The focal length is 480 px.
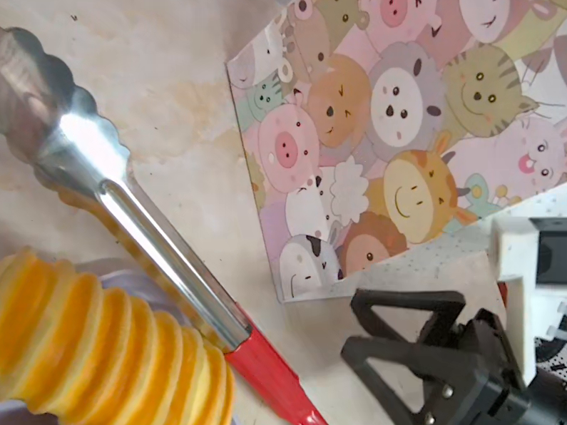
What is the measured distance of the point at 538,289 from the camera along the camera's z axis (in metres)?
0.268

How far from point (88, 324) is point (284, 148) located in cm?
23.0

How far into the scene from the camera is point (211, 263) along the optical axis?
345 mm

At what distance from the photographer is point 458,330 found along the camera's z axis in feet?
1.085

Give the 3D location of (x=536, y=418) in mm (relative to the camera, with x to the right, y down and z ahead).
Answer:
(148, 113, 269)

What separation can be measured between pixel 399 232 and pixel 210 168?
0.502 ft

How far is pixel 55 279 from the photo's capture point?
0.668 feet

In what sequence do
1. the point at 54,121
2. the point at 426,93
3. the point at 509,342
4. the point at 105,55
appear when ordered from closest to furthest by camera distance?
the point at 54,121 < the point at 509,342 < the point at 426,93 < the point at 105,55

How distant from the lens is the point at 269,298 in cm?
37.3

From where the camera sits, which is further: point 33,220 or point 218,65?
point 218,65

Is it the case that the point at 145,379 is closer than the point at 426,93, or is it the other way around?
the point at 145,379

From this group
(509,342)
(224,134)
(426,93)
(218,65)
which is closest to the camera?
(509,342)

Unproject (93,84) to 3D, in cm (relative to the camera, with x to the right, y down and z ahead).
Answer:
(-12.6, -7.8, 33.0)

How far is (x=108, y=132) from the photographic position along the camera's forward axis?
0.686ft

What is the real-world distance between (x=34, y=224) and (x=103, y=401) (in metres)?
0.108

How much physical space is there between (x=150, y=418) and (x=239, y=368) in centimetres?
7.7

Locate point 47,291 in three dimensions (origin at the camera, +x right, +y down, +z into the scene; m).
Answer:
(-0.097, 0.031, 0.199)

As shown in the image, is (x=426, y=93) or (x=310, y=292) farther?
(x=310, y=292)

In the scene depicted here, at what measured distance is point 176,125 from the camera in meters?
0.372

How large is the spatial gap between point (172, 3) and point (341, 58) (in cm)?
15.9

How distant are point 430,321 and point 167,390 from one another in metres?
0.195

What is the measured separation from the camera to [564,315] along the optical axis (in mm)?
283

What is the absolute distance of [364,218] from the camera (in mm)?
342
